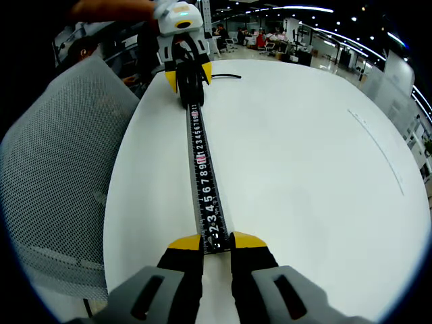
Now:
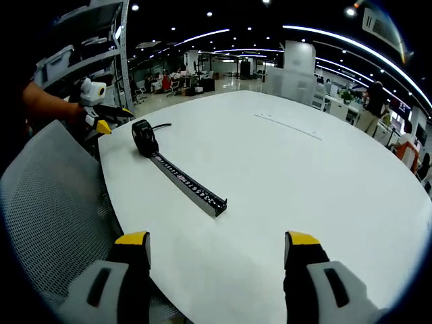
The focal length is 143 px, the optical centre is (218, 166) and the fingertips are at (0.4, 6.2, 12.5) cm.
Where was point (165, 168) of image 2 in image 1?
[191, 133]
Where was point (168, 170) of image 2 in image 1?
[192, 138]
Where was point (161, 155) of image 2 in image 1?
[200, 111]
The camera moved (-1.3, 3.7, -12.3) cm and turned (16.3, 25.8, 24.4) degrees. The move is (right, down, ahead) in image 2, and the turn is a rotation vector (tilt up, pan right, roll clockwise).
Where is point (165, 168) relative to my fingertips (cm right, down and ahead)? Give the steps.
Match in image 1: (191, 133)
Lens distortion: small
Corrected for the turn = (191, 133) rotated by (-16.3, -25.8, -24.4) degrees = (110, 204)
Disparity in x = 110 - 165 = -55 px
Pixels from centre = 110 - 218 = -108 px
Depth = (focal length * move right - pixels from centre * move ahead) / disparity = (143 * (-1.3) - (-108) * (-12.3)) / (-55) = (-185.9 - 1328.4) / (-55) = -1514.3 / (-55) = 27.5 cm
Right of the camera ≈ -10.7 cm
Down from the camera ≈ 0.4 cm
Offset = (right, down, depth) - fingertips = (-10.7, 0.4, 27.5) - (0.4, 6.2, 12.5) = (-11.1, -5.8, 15.0) cm
If I closed now, would that point be between the fingertips? no
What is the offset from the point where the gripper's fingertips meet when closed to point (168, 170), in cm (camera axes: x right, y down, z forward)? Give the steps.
Match in image 1: (192, 138)
Lens distortion: small
Corrected for the turn = (192, 138) rotated by (-16.3, -25.8, -24.4) degrees = (113, 209)
Disparity in x = 113 - 168 = -55 px
Pixels from centre = 113 - 218 = -105 px
Depth = (focal length * move right - pixels from centre * move ahead) / disparity = (143 * (-1.3) - (-105) * (-12.3)) / (-55) = (-185.9 - 1291.5) / (-55) = -1477.4 / (-55) = 26.9 cm
Right of the camera ≈ -9.8 cm
Down from the camera ≈ 0.7 cm
Offset = (right, down, depth) - fingertips = (-9.8, 0.7, 26.9) - (0.4, 6.2, 12.5) = (-10.2, -5.5, 14.4) cm
If I closed now, would that point be between the fingertips? no
